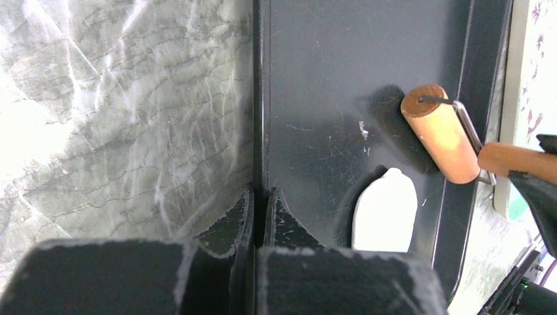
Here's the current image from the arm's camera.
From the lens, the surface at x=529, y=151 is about 7.1 inches away.
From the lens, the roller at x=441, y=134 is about 7.9 inches away.
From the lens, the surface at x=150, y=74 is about 4.6 inches away.
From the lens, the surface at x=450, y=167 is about 8.8 inches away.
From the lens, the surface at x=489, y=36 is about 9.4 inches away.
